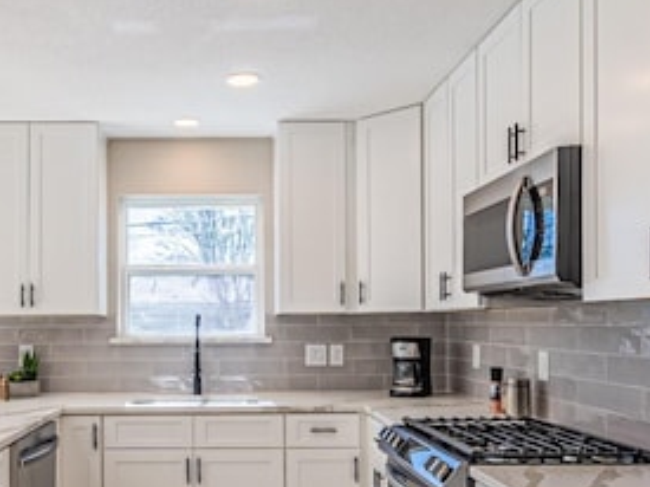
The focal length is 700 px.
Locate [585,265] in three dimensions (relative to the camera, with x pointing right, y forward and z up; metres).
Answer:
(0.67, 1.99, -0.07)

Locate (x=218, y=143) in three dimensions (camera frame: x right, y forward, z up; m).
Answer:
(-0.63, 4.05, 0.56)

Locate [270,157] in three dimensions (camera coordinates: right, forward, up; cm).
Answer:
(-33, 408, 48)

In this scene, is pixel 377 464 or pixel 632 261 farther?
pixel 377 464

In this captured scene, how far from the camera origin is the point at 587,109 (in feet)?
6.67

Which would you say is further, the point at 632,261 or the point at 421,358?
the point at 421,358

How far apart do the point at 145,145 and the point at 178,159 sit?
207 mm

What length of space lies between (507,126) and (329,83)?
94cm

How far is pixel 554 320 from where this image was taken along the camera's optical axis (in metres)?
2.83

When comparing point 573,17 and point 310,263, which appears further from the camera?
point 310,263

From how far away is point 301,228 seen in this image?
12.1 ft

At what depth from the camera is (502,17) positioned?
2605mm

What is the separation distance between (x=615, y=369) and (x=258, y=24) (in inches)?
65.6

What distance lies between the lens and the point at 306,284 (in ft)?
12.0

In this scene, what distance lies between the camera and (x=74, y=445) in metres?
3.09

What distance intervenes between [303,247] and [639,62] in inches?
82.7

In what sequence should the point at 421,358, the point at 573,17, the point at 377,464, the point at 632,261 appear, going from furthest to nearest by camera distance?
the point at 421,358
the point at 377,464
the point at 573,17
the point at 632,261

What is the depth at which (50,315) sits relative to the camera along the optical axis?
3.57m

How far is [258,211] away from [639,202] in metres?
2.54

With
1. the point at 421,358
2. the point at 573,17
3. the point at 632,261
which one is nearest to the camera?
the point at 632,261

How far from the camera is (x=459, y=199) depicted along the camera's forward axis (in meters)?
3.02

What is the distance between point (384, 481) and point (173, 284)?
5.64 feet

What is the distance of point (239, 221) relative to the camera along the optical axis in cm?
407
